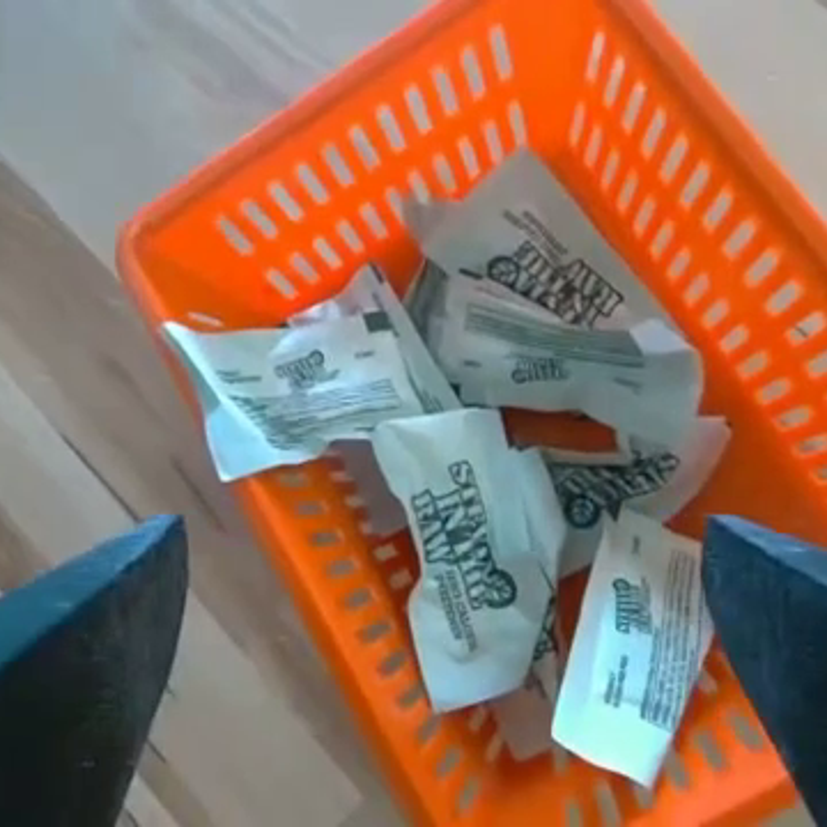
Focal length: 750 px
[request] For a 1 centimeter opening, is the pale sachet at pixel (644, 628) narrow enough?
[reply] No.
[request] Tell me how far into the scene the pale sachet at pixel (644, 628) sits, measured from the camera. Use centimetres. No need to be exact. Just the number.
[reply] 15
